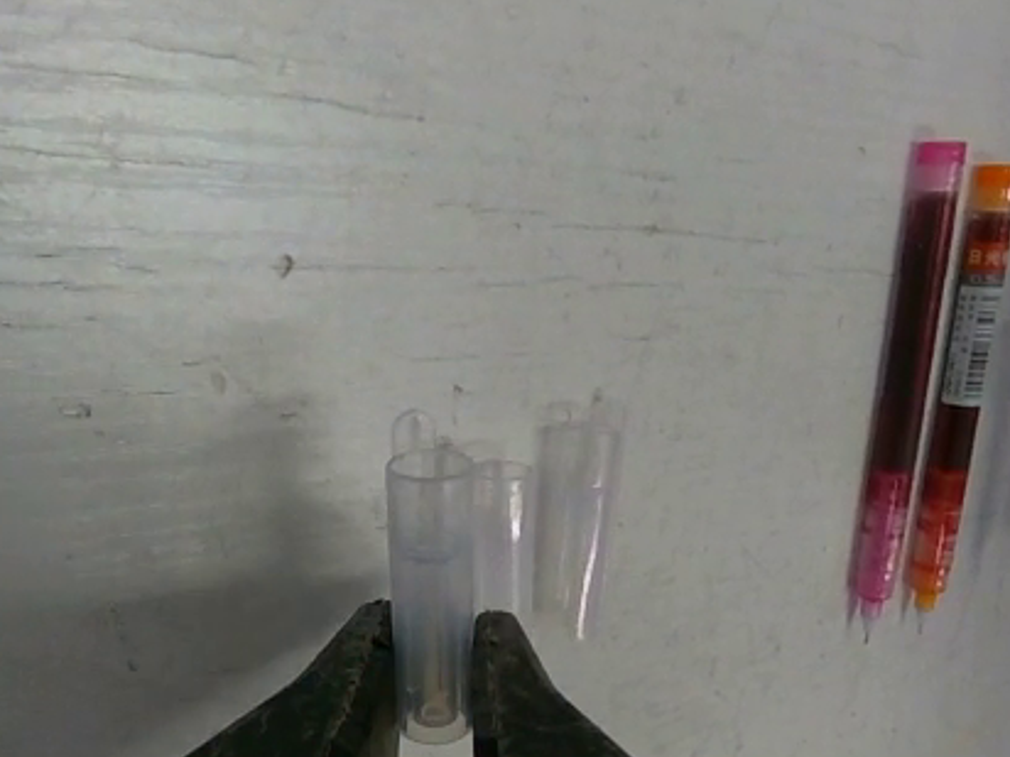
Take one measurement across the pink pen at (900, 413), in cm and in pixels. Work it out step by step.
Real size ≈ 11.9 cm
Endpoints: (869, 626), (940, 143)
Size in the image = √((940 - 869)² + (626 - 143)²) = 488 px
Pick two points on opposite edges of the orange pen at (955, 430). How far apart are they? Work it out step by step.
Real size ≈ 11.7 cm
Endpoints: (926, 614), (999, 164)
Size in the image = √((999 - 926)² + (614 - 164)²) = 456 px
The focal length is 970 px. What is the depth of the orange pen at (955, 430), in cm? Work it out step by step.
Distance from the camera = focal length · real size / size in the image = 970 · 11.7 / 456 = 24.9 cm
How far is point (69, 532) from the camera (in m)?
0.128
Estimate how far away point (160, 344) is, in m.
0.128
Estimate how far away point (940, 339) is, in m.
0.243
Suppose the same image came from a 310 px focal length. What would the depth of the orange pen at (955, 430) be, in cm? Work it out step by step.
Distance from the camera = focal length · real size / size in the image = 310 · 11.7 / 456 = 8.0 cm
